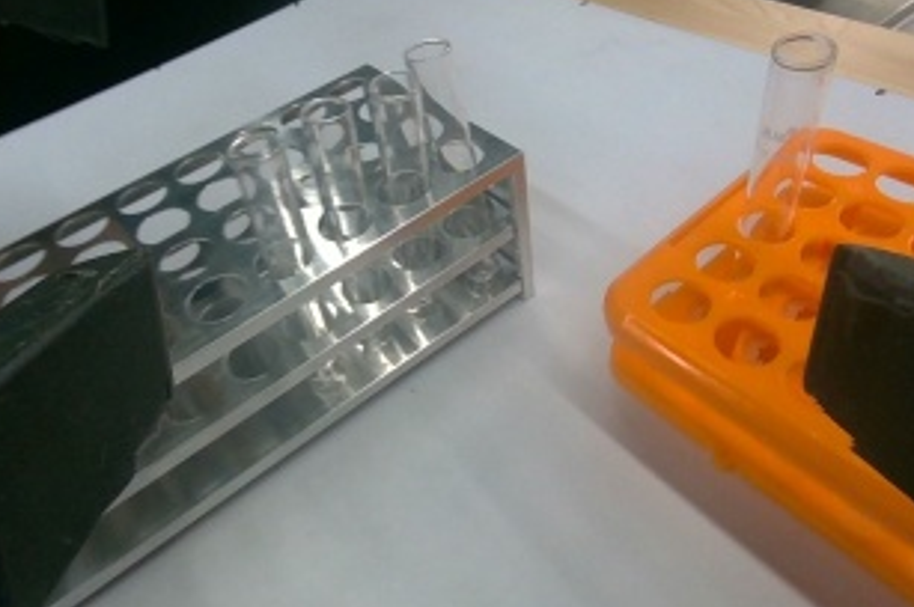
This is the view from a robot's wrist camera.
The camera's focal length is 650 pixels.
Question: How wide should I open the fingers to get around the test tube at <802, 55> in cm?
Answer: 1.5

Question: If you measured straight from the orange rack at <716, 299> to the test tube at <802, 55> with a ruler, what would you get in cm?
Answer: 7.2

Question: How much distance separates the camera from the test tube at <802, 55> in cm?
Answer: 16.2

